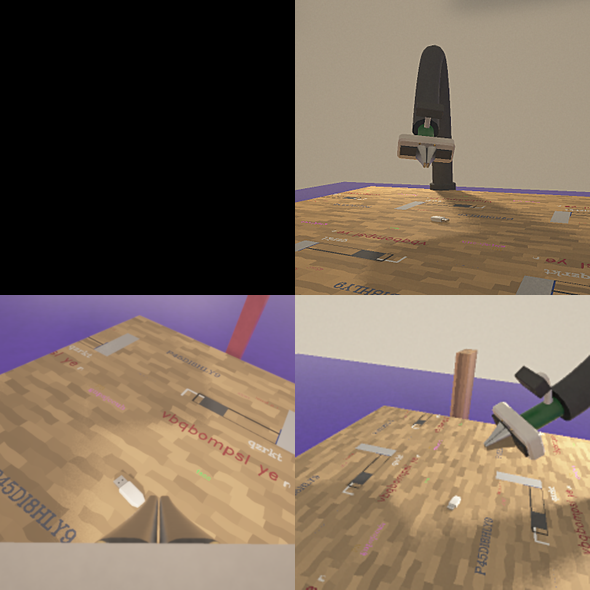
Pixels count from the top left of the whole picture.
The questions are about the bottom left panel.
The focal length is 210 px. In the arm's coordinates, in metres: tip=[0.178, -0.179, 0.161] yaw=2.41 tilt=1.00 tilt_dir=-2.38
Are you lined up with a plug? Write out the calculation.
Plug: at (129, 491)
Going straight down, the gripper lands at: (144, 550)
Gap right in the picture: about -0.020 m
Gap up in the picture: about 0.055 m
Picture right, in the arm's axes = (cos(yaw), sin(yaw)) = (cos(2.41), sin(2.41)) = (-0.744, 0.668)
Picture up, in the arm's axes = (-sin(yaw), cos(yaw)) = (-0.668, -0.744)
Move = gap right * picture right + gap up * picture up = -0.020 * (-0.744, 0.668) + 0.055 * (-0.668, -0.744) = (-0.022, -0.054) m
Target = tip + move = (0.178, -0.179) + (-0.022, -0.054) = (0.156, -0.233) m
Length of the move = sqrt((-0.022)^2 + (-0.054)^2) = 0.058 m
Lined up (within 0.02 m)? 0.058 >= 0.02, so no
